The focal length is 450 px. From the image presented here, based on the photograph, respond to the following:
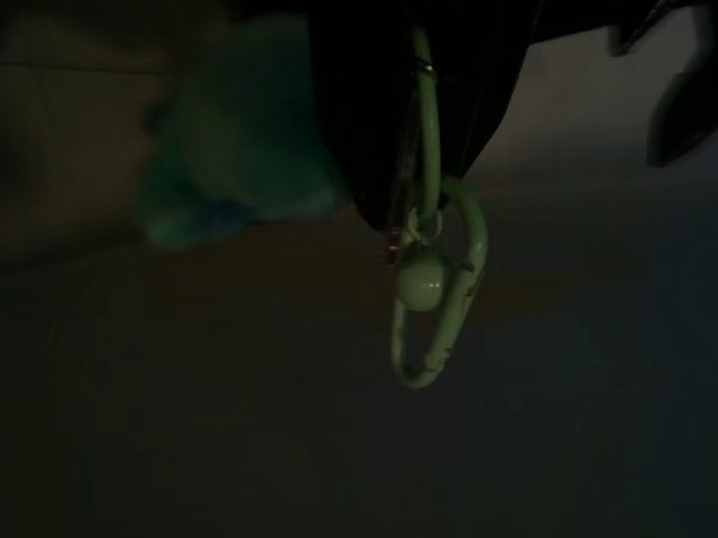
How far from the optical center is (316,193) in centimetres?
10.3

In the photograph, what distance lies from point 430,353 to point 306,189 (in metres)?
0.046

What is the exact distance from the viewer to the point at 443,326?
3.27 inches

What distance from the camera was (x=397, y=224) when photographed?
0.085 m

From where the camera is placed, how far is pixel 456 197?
0.251 feet

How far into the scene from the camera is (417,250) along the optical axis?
0.283 feet

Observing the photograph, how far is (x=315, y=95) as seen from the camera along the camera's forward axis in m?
0.075

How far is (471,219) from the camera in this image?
7.4cm

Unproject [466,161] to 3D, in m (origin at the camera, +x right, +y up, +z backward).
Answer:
(0.018, 0.020, -0.077)

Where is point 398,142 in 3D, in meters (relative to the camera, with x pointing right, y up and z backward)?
(0.007, 0.023, -0.075)

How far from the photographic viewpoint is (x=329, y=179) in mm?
98

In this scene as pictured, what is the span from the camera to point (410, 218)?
0.274 ft

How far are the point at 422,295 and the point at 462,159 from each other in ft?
0.084

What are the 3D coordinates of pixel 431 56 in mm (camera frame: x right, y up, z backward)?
(11, 33, -66)
